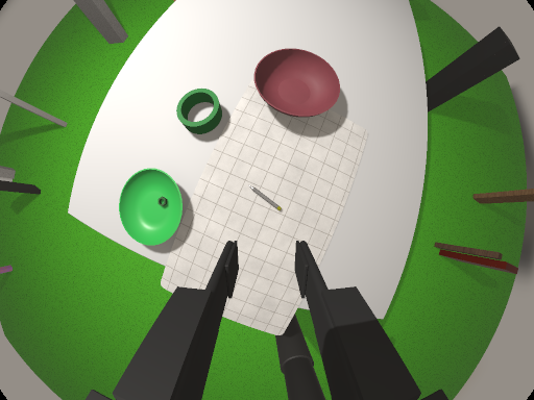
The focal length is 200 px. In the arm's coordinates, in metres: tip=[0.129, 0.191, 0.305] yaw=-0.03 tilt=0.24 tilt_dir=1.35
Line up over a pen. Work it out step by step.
Pen: at (265, 198)
Going straight down, the gripper lands at: (260, 224)
Error right in the image ≈ 0.011 m
Error up in the image ≈ 0.054 m
Image right, in the arm's axes = (cos(yaw), sin(yaw)) = (cos(-0.03), sin(-0.03)) = (1.000, -0.030)
Image up, in the arm's axes = (-sin(yaw), cos(yaw)) = (0.030, 1.000)
Move = error right · image right + error up · image up = 0.011 · (1.000, -0.030) + 0.054 · (0.030, 1.000) = (0.013, 0.054) m
Goal = tip + move = (0.129, 0.191) + (0.013, 0.054) = (0.142, 0.245) m
Length of the move = √(0.013² + 0.054²) = 0.056 m
Lined up before moving (within 0.02 m)? 0.056 ≥ 0.02, so no
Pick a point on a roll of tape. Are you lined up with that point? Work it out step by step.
Roll of tape: at (192, 102)
Going straight down, the gripper lands at: (260, 224)
Error right in the image ≈ -0.163 m
Error up in the image ≈ 0.283 m
Image right, in the arm's axes = (cos(yaw), sin(yaw)) = (cos(-0.03), sin(-0.03)) = (1.000, -0.030)
Image up, in the arm's axes = (-sin(yaw), cos(yaw)) = (0.030, 1.000)
Move = error right · image right + error up · image up = -0.163 · (1.000, -0.030) + 0.283 · (0.030, 1.000) = (-0.155, 0.288) m
Goal = tip + move = (0.129, 0.191) + (-0.155, 0.288) = (-0.026, 0.479) m
Length of the move = √((-0.155)² + 0.288²) = 0.327 m
Lined up (within 0.02 m)? 0.327 ≥ 0.02, so no
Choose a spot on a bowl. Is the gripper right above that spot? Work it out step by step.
Bowl: at (146, 207)
Going straight down, the gripper lands at: (260, 224)
Error right in the image ≈ -0.268 m
Error up in the image ≈ 0.033 m
Image right, in the arm's axes = (cos(yaw), sin(yaw)) = (cos(-0.03), sin(-0.03)) = (1.000, -0.030)
Image up, in the arm's axes = (-sin(yaw), cos(yaw)) = (0.030, 1.000)
Move = error right · image right + error up · image up = -0.268 · (1.000, -0.030) + 0.033 · (0.030, 1.000) = (-0.267, 0.041) m
Goal = tip + move = (0.129, 0.191) + (-0.267, 0.041) = (-0.138, 0.232) m
Length of the move = √((-0.267)² + 0.041²) = 0.270 m
Lined up (within 0.02 m)? 0.270 ≥ 0.02, so no
